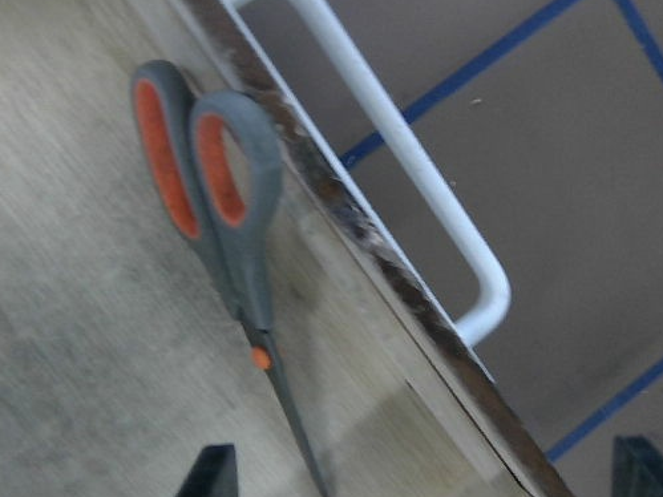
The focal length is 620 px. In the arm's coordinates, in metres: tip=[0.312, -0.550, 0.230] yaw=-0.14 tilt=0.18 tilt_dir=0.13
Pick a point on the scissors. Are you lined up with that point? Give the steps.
Scissors: at (222, 226)
Spot straight below the gripper: (361, 348)
Offset right in the picture ≈ -0.054 m
Offset up in the picture ≈ 0.057 m
Picture right, in the arm's axes = (cos(yaw), sin(yaw)) = (cos(-0.14), sin(-0.14)) = (0.990, -0.140)
Picture up, in the arm's axes = (-sin(yaw), cos(yaw)) = (0.140, 0.990)
Move = offset right · picture right + offset up · picture up = -0.054 · (0.990, -0.140) + 0.057 · (0.140, 0.990) = (-0.045, 0.064) m
Target = tip + move = (0.312, -0.550) + (-0.045, 0.064) = (0.267, -0.486) m
Distance to move = √((-0.045)² + 0.064²) = 0.078 m
Lined up (within 0.02 m)? 0.078 ≥ 0.02, so no
